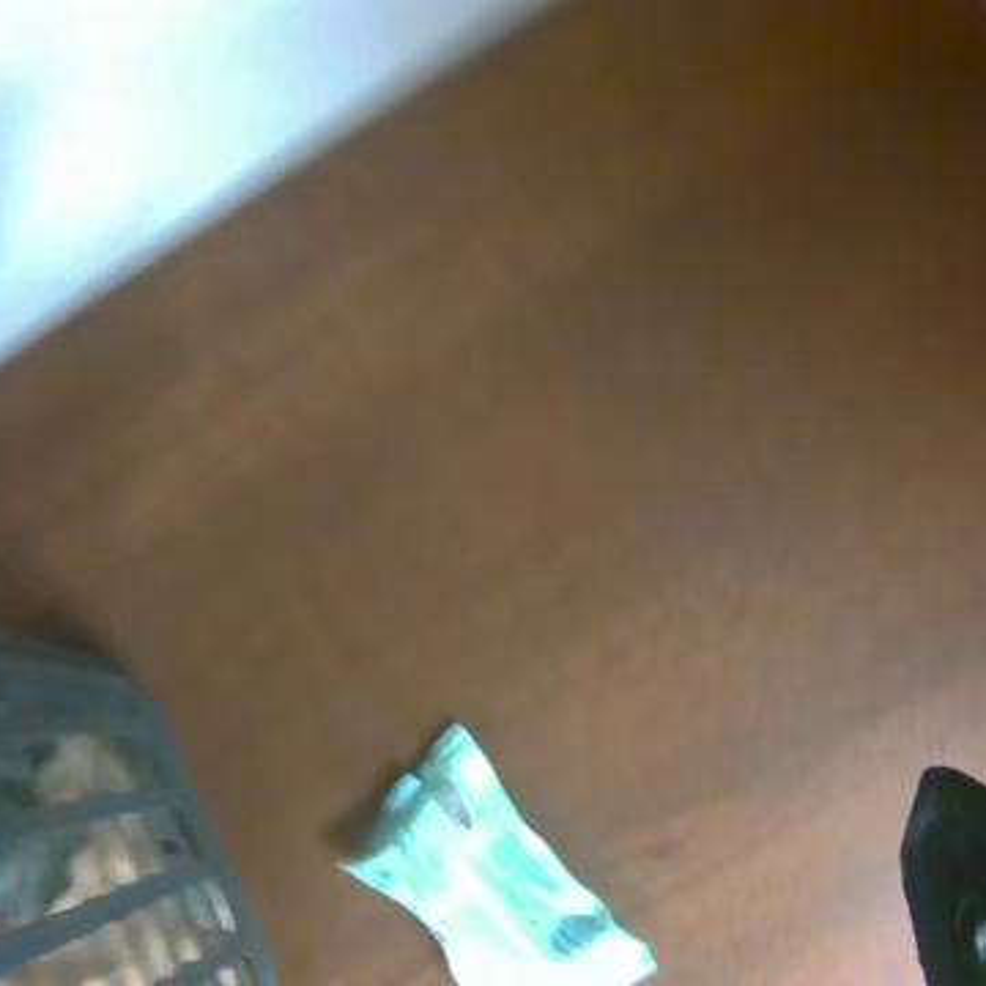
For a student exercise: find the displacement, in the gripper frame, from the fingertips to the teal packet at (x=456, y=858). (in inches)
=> Right by 0 in / down by 9 in / forward by 8 in
